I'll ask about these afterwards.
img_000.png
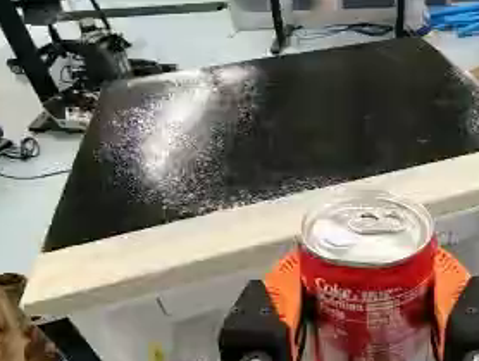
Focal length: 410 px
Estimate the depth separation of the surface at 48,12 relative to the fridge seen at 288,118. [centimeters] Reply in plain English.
The surface at 48,12 sits 251.0 centimetres further back.

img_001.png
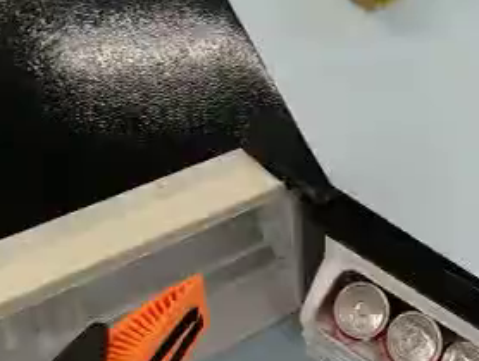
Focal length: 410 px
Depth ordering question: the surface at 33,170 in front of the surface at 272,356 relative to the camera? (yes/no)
Yes.

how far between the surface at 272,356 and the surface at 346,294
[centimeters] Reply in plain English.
roughly 73.1 centimetres

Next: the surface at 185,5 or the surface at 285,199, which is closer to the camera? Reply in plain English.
The surface at 285,199 is nearer.

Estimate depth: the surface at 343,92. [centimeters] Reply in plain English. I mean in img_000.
Looks like 50.0 centimetres.

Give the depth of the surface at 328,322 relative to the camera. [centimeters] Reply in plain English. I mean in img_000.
I'd say 16.7 centimetres.

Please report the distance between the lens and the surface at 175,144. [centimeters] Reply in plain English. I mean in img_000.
The surface at 175,144 sits about 46.6 centimetres away.

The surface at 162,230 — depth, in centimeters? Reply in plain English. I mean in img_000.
Its depth is about 35.2 centimetres.

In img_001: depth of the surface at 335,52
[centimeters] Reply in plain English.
Looks like 143.8 centimetres.

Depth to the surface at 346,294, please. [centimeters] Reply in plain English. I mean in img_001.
About 38.6 centimetres from the camera.

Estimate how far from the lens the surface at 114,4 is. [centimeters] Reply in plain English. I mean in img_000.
It's 457.8 centimetres away.

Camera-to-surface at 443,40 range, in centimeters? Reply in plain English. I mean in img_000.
The camera is 270.7 centimetres from the surface at 443,40.

